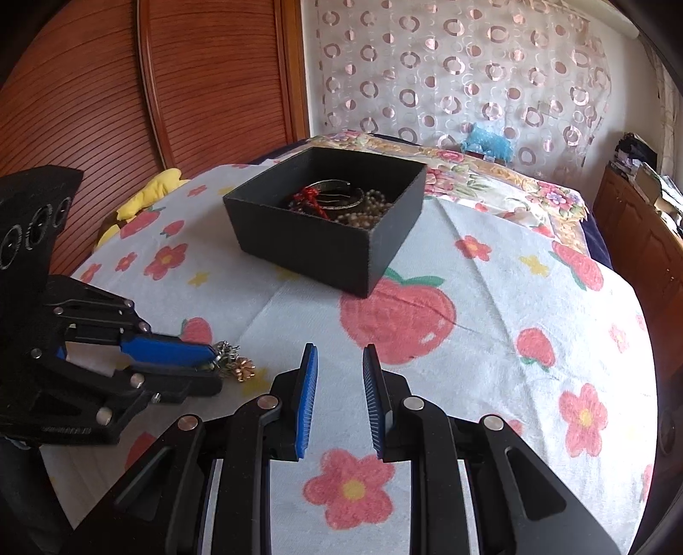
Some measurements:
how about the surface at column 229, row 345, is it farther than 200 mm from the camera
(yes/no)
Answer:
No.
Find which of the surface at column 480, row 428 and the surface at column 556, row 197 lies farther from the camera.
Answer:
surface at column 556, row 197
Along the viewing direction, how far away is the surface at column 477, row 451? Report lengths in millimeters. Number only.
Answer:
61
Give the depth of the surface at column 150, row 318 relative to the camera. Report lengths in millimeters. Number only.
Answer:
176
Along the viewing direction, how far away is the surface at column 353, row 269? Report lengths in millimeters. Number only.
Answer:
163
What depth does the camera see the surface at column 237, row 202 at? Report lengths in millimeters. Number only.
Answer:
178
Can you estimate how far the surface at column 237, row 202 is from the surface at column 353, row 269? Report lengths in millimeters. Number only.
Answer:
100
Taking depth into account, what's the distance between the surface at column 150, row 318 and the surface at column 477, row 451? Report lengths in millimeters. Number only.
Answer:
231
